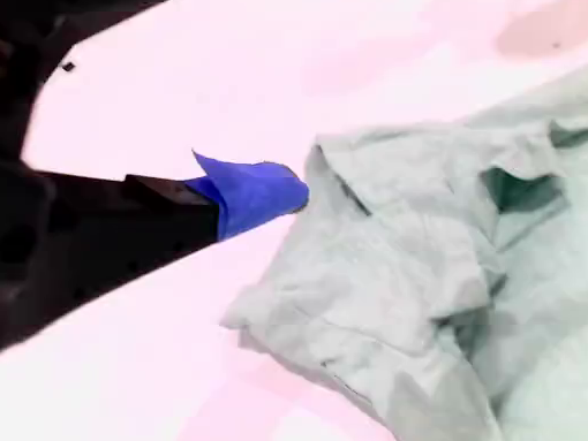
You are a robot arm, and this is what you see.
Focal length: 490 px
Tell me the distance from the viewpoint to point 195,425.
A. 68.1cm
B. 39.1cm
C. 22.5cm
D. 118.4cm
C.
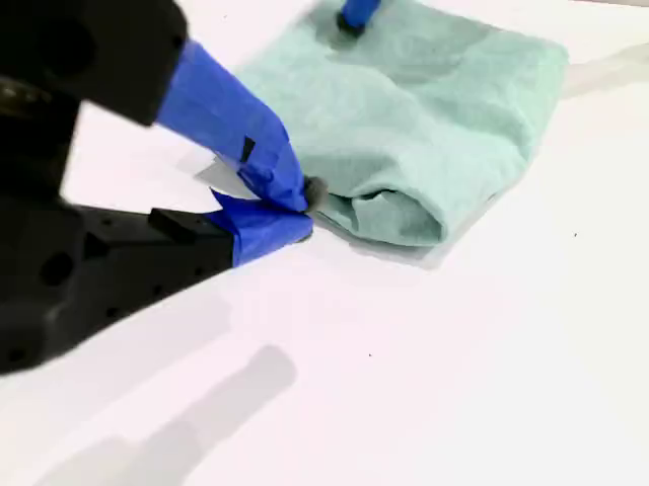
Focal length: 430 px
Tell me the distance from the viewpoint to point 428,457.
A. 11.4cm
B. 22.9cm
A.
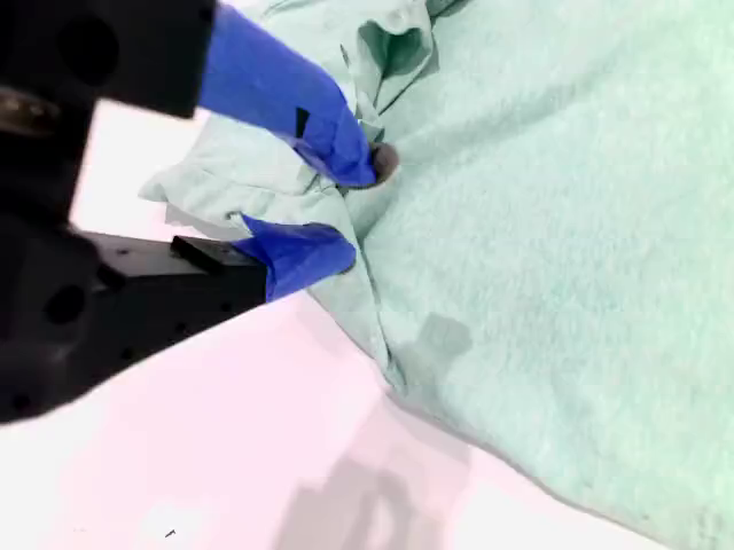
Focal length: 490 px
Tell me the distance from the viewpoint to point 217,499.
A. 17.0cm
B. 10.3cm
A.
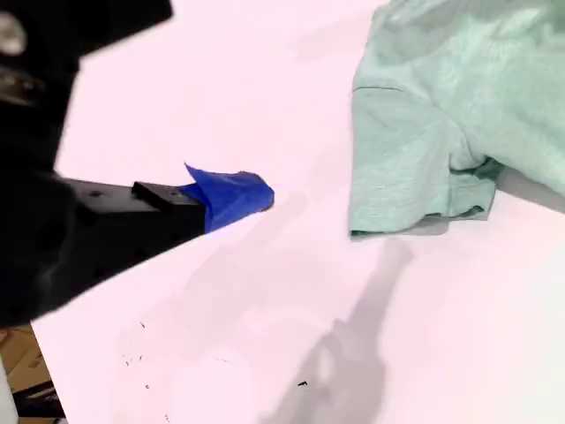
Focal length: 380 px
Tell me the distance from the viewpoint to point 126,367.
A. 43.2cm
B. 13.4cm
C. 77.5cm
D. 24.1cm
D.
